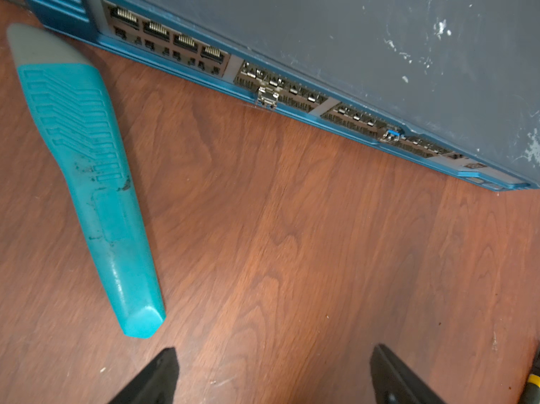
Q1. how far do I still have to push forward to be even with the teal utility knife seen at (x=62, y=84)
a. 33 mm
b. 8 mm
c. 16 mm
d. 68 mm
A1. d

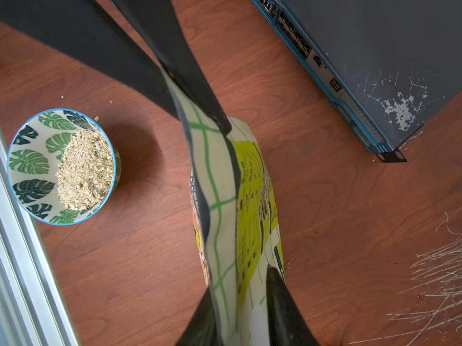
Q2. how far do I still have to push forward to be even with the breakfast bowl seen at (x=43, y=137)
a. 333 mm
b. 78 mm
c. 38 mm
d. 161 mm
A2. d

